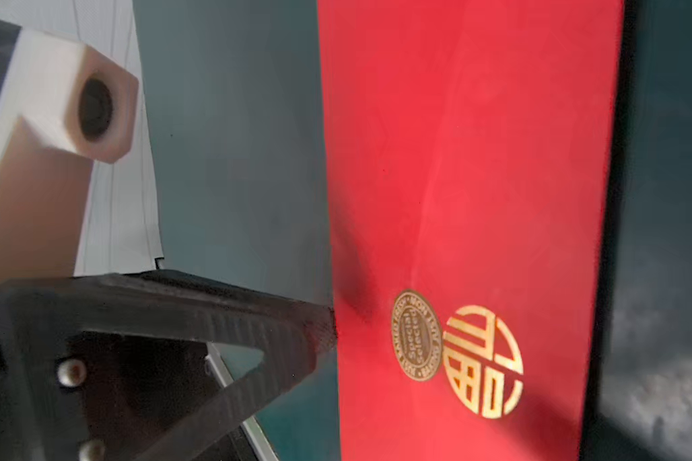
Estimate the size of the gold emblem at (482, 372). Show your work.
Actual size ≈ 2.6 cm
Edges: (482, 307), (482, 416)
Size in pixels = 416 - 307 = 109 px
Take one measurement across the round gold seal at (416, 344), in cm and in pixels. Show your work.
Actual size ≈ 2.5 cm
Edges: (414, 291), (419, 381)
Size in pixels = √((419 - 414)² + (381 - 291)²) = 90 px
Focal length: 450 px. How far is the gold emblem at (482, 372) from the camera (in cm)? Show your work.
Distance from the camera = focal length × actual size / size in pixels = 450 × 2.6 / 109 = 10.7 cm
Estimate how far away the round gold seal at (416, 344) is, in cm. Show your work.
Distance from the camera = focal length × actual size / size in pixels = 450 × 2.5 / 90 = 12.5 cm
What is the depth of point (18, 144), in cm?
12.9
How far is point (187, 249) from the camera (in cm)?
37.5
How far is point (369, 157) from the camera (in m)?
0.14
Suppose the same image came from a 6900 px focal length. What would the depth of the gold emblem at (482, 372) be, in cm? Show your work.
Distance from the camera = focal length × actual size / size in pixels = 6900 × 2.6 / 109 = 164.6 cm
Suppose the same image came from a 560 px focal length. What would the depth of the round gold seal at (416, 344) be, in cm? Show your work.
Distance from the camera = focal length × actual size / size in pixels = 560 × 2.5 / 90 = 15.6 cm
